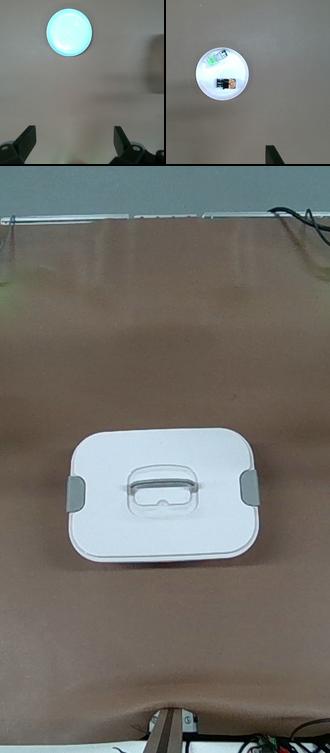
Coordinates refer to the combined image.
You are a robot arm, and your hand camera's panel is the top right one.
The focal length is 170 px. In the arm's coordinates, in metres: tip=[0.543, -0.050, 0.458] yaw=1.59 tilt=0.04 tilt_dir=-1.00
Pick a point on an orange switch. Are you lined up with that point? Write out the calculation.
Orange switch: at (227, 83)
Spot straight below the gripper: (226, 86)
Offset right in the picture: about 0.001 m
Offset up in the picture: about 0.009 m
Picture right, in the arm's axes = (cos(yaw), sin(yaw)) = (cos(1.59), sin(1.59)) = (-0.019, 1.000)
Picture up, in the arm's axes = (-sin(yaw), cos(yaw)) = (-1.000, -0.019)
Move = offset right * picture right + offset up * picture up = 0.001 * (-0.019, 1.000) + 0.009 * (-1.000, -0.019) = (-0.009, 0.001) m
Target = tip + move = (0.543, -0.050) + (-0.009, 0.001) = (0.534, -0.049) m
Distance to move = sqrt((-0.009)^2 + 0.001^2) = 0.009 m
Lined up (within 0.02 m)? 0.009 < 0.02, so yes
